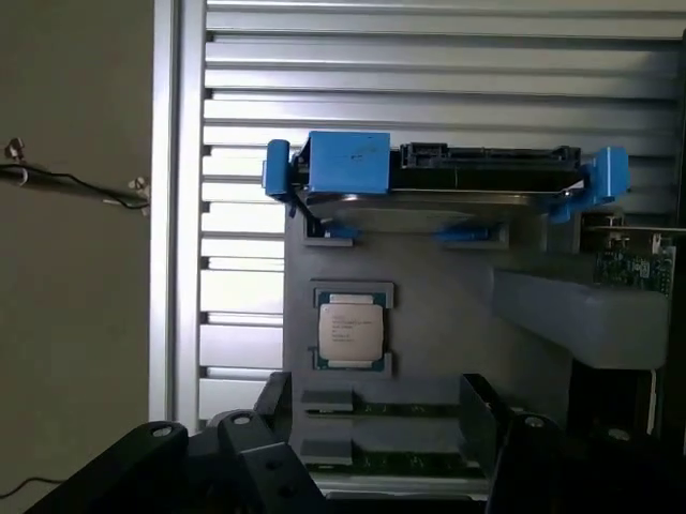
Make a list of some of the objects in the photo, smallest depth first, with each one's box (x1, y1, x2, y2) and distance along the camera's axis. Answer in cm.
gray plastic block: [493, 270, 669, 369], 15.0 cm
green circuit board: [594, 248, 674, 296], 23.5 cm
gray plastic block: [304, 237, 354, 247], 24.7 cm
gray plastic block: [443, 224, 510, 251], 24.8 cm
gray plastic block: [301, 389, 354, 412], 27.2 cm
gray plastic block: [310, 279, 394, 308], 27.7 cm
gray plastic block: [300, 439, 353, 466], 27.7 cm
gray plastic block: [310, 348, 393, 381], 28.0 cm
green circuit board: [307, 398, 459, 419], 28.0 cm
green circuit board: [307, 449, 482, 478], 28.2 cm

